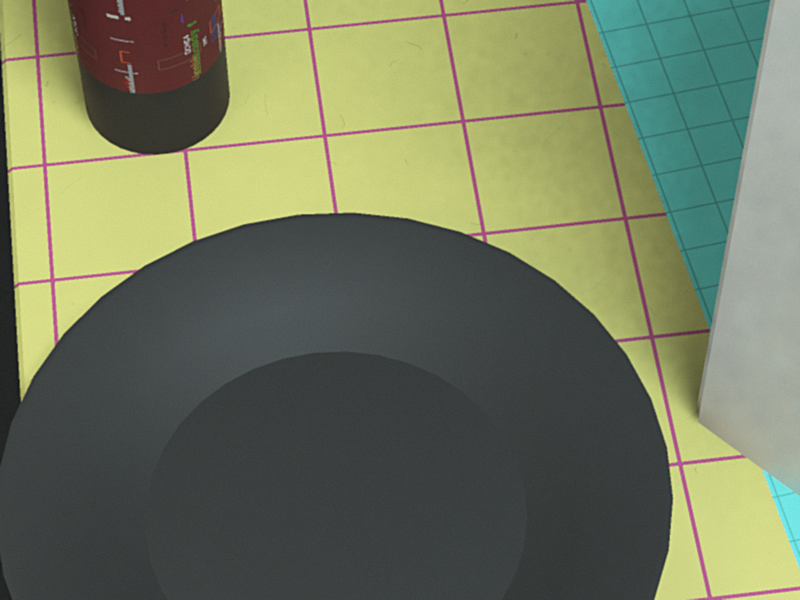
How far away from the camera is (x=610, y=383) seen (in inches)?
37.55

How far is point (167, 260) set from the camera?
982mm

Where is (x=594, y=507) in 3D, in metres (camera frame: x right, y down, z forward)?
(0.071, 0.076, 0.933)

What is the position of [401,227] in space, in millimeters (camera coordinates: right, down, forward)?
(1, -28, 991)

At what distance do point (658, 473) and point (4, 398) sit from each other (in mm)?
933

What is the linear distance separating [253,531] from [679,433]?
166mm

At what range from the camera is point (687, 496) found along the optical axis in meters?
0.95

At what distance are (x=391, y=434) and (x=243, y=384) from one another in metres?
0.06

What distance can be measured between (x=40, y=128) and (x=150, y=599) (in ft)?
0.74

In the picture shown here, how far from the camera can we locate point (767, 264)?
0.86 metres

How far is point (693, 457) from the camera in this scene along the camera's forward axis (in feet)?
3.15

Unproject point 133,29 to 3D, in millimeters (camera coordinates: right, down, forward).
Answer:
(-102, -104, 974)

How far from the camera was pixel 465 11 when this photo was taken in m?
1.08

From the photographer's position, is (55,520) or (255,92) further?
(255,92)

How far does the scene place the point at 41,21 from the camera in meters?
1.08

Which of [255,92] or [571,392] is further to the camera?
[255,92]

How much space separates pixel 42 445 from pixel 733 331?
25.7 centimetres

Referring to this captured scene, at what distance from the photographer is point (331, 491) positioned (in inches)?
37.27

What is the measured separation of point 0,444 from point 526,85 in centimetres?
80.0

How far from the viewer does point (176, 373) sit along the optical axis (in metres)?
0.97

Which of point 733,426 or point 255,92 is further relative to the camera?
point 255,92
